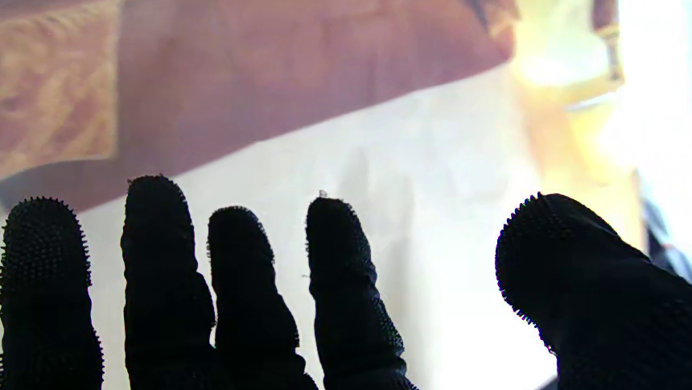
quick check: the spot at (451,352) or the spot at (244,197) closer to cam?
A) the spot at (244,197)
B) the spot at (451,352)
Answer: A
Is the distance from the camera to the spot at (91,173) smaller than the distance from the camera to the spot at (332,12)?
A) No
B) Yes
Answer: B
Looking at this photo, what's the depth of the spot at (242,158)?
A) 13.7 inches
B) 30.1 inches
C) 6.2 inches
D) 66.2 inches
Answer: B
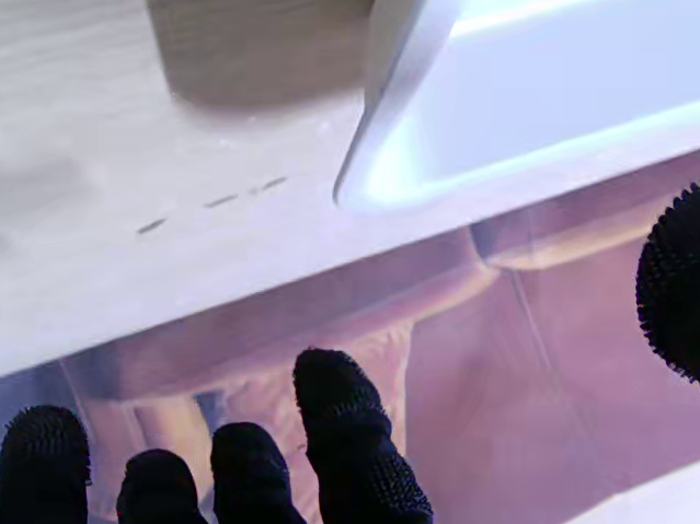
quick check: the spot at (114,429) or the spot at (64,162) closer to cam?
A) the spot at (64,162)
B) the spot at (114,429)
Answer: A
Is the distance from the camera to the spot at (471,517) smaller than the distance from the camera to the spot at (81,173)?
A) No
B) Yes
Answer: A
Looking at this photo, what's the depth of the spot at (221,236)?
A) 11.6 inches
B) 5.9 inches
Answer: A
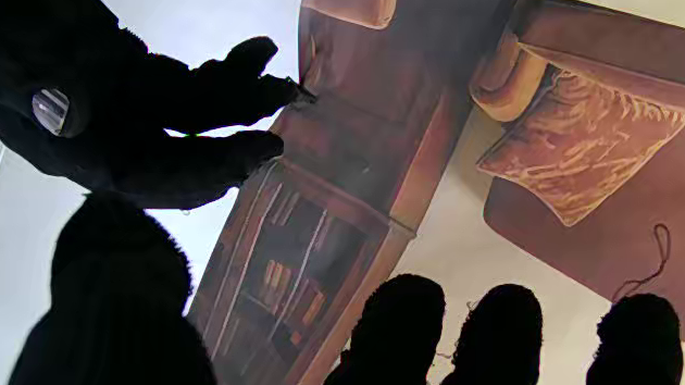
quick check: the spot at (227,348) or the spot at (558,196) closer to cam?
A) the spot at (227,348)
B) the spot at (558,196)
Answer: B
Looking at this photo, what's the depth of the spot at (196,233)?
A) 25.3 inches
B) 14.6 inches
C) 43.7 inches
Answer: C
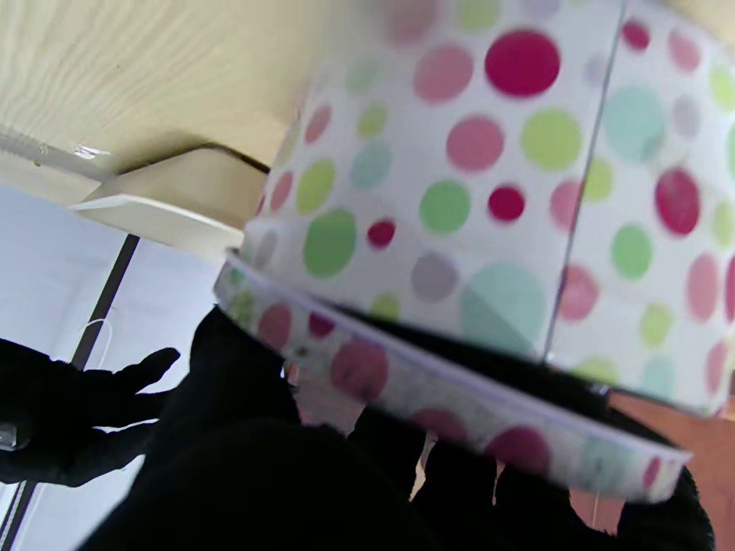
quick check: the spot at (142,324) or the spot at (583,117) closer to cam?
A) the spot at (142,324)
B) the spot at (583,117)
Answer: B
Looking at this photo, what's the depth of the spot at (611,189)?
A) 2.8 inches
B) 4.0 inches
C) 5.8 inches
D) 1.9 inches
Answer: A
